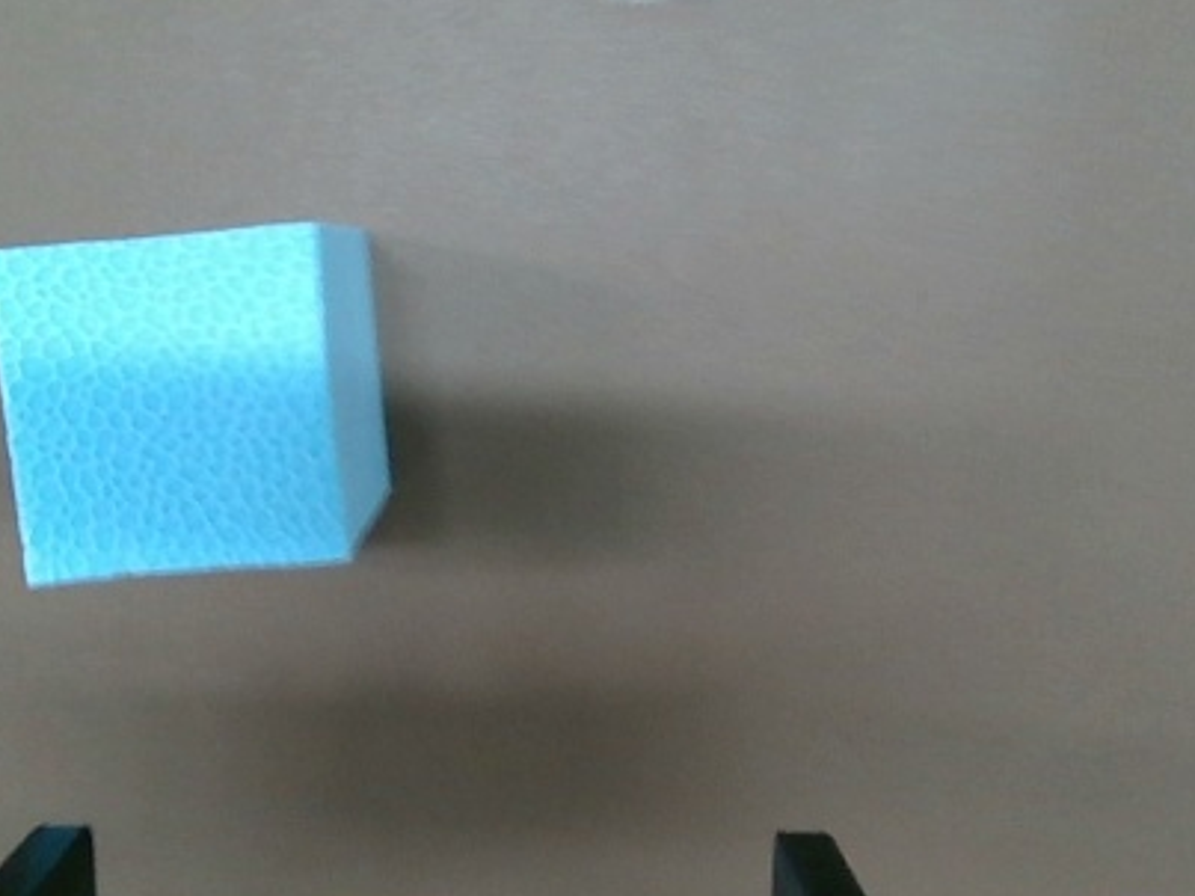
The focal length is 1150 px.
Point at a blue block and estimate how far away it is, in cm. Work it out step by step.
Location: (188, 375)
Edges: (173, 237), (201, 568)
Size in the image = sqrt((201 - 173)^2 + (568 - 237)^2) = 332 px
Real size ≈ 5.3 cm
Distance = focal length * real size / size in the image = 1150 * 5.3 / 332 = 18.4 cm
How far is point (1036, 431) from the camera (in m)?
0.249
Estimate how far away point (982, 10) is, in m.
0.235
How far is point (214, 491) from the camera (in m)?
0.184
